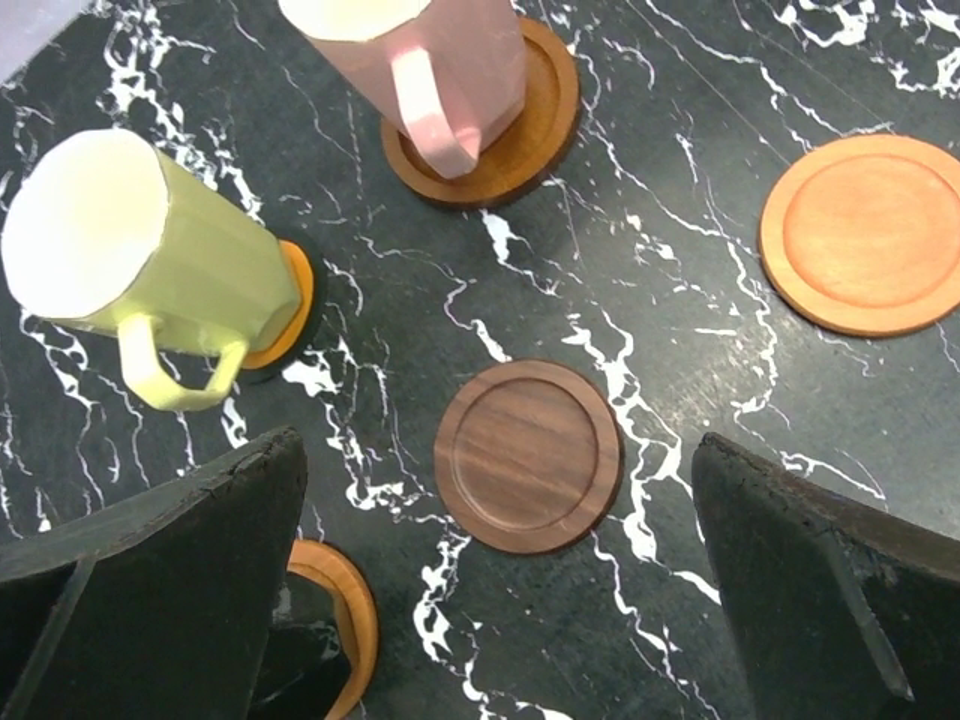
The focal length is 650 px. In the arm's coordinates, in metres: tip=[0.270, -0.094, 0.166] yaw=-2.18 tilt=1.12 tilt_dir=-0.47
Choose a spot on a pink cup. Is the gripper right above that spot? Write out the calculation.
Pink cup: at (428, 56)
Where the gripper would land: (592, 478)
Error right in the picture ≈ -0.042 m
Error up in the picture ≈ 0.149 m
Picture right, in the arm's axes = (cos(yaw), sin(yaw)) = (cos(-2.18), sin(-2.18)) = (-0.572, -0.820)
Picture up, in the arm's axes = (-sin(yaw), cos(yaw)) = (0.820, -0.572)
Move = error right × picture right + error up × picture up = -0.042 × (-0.572, -0.820) + 0.149 × (0.820, -0.572) = (0.146, -0.051) m
Target = tip + move = (0.270, -0.094) + (0.146, -0.051) = (0.416, -0.145) m
Distance to move = √(0.146² + (-0.051)²) = 0.155 m
Lined up (within 0.02 m)? 0.155 ≥ 0.02, so no
